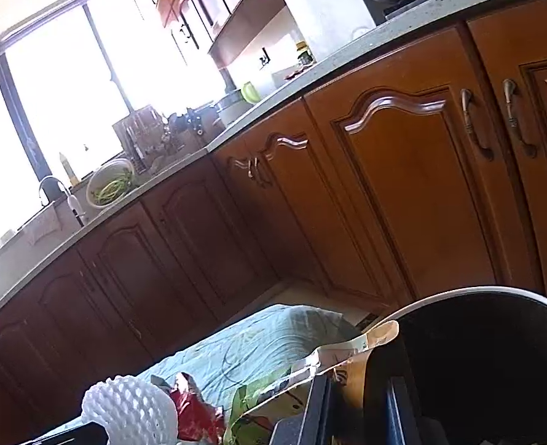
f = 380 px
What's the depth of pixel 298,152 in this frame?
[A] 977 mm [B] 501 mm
A
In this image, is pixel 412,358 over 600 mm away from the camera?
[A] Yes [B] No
B
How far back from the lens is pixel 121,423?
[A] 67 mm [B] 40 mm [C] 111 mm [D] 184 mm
D
